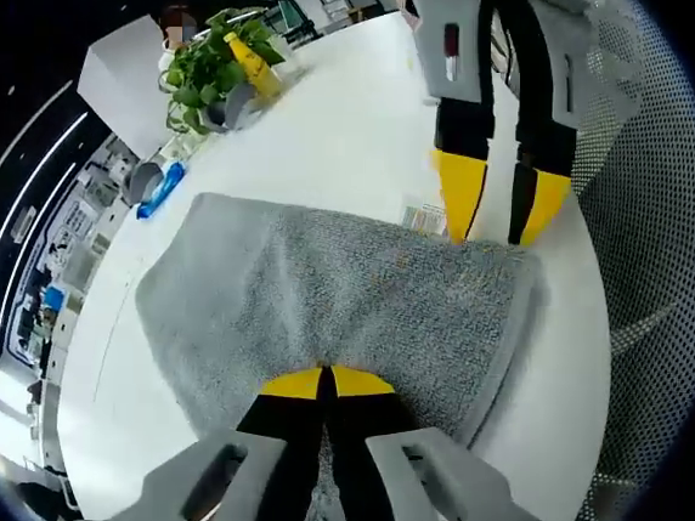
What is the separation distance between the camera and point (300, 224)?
0.579 ft

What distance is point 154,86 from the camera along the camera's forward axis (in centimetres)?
188.5

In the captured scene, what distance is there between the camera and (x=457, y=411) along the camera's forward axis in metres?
0.09

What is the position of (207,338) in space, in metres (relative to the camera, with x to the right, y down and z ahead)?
(-0.107, 0.061, 0.170)

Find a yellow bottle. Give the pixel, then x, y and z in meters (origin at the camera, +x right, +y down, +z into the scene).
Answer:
(252,63), at (-0.213, -0.448, 0.428)

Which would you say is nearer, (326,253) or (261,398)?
(261,398)

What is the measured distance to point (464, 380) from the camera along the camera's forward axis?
90 millimetres

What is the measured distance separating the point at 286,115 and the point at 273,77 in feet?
0.76

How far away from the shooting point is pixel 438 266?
11.9cm

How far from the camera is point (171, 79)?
0.43 meters

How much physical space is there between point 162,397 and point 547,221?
0.32 meters

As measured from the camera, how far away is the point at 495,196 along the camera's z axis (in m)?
0.14

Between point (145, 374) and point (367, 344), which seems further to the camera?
point (145, 374)

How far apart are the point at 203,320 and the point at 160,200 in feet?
1.60

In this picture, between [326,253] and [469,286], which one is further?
[326,253]

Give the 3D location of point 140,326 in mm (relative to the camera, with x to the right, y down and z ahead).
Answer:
(-268, 89, 246)

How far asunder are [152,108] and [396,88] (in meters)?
3.29

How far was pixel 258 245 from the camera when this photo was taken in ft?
0.61
